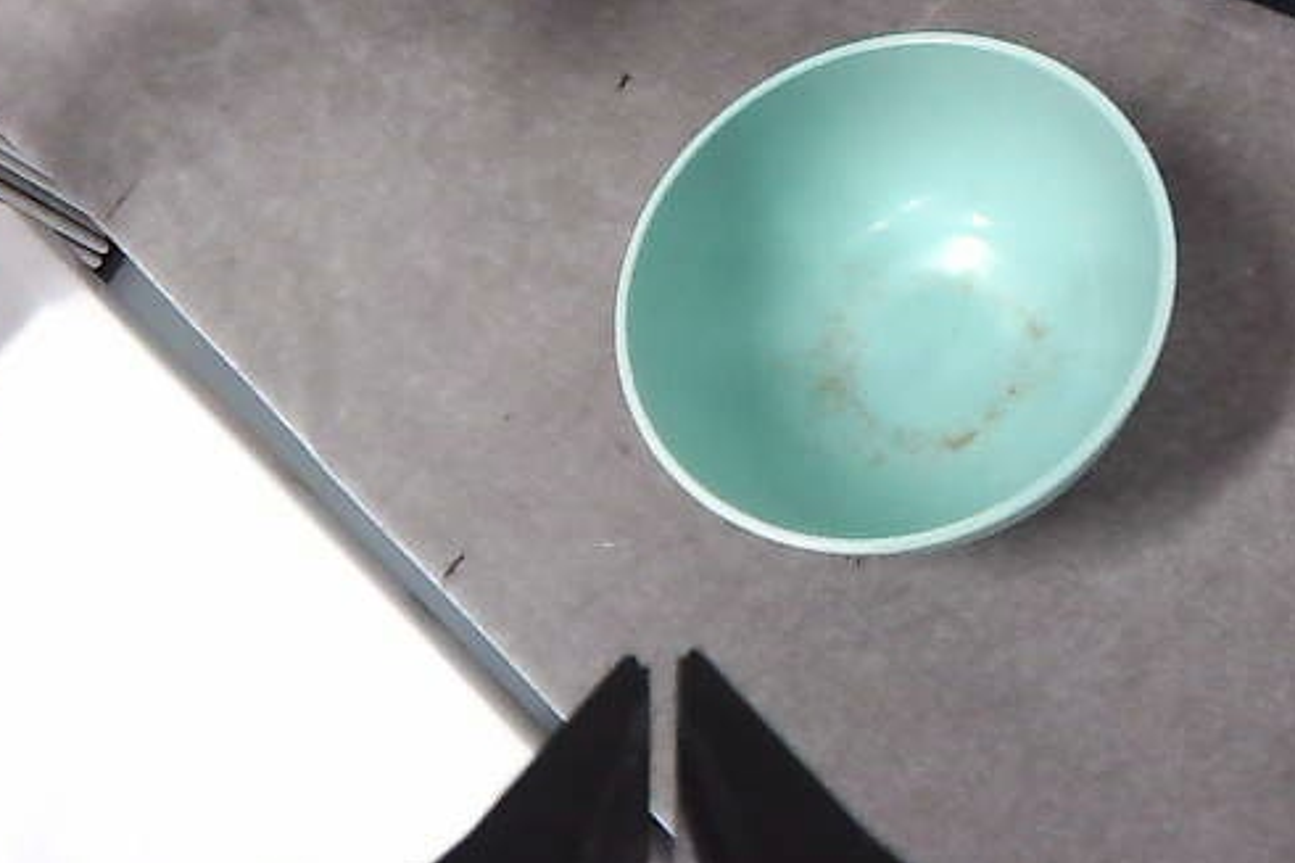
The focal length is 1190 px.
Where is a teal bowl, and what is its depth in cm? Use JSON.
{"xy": [895, 286], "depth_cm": 31.0}
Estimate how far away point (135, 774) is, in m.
0.357
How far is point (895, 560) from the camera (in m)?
0.289
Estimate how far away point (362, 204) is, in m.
0.401
